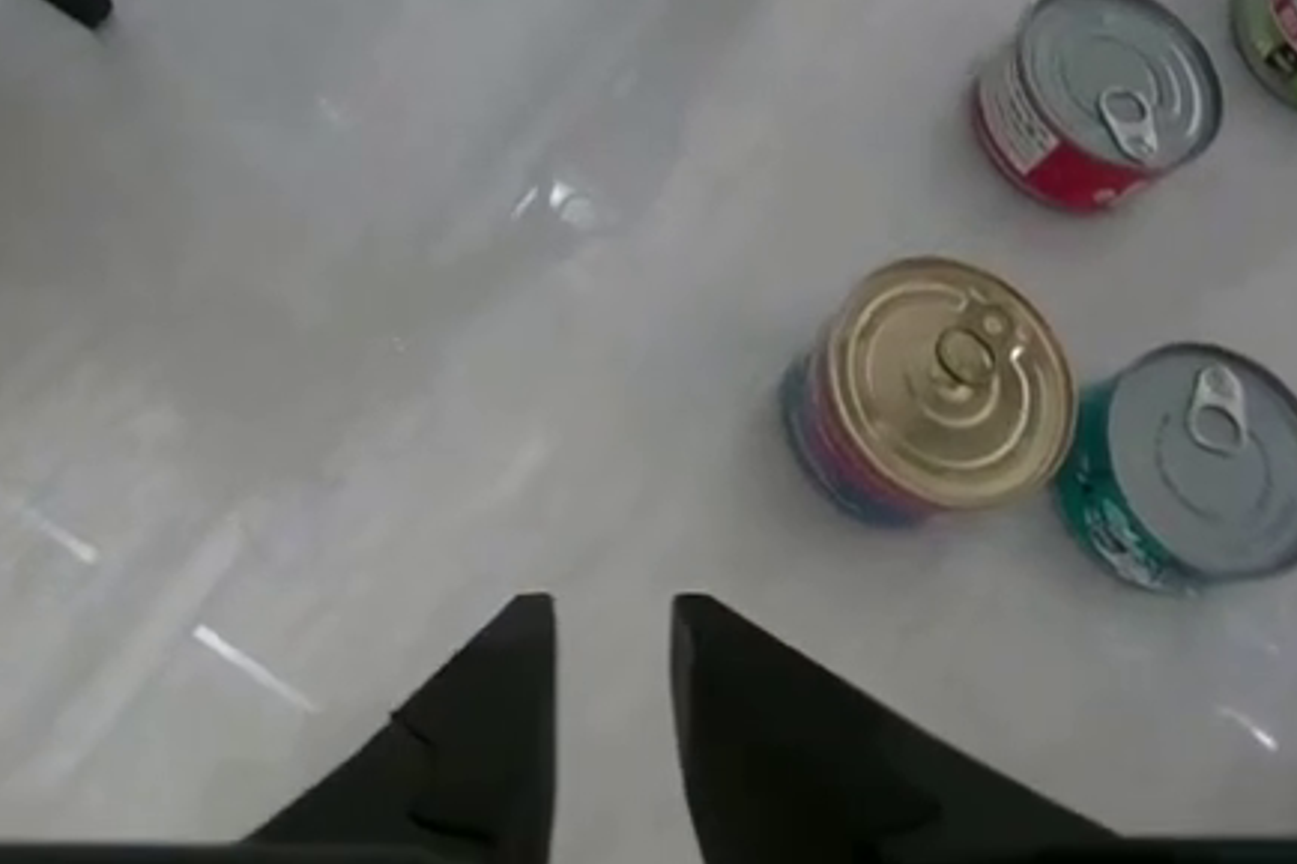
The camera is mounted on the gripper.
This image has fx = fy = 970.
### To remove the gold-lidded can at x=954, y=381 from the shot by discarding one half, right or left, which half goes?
right

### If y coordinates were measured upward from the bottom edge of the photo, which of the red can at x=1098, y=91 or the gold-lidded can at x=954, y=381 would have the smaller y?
the gold-lidded can

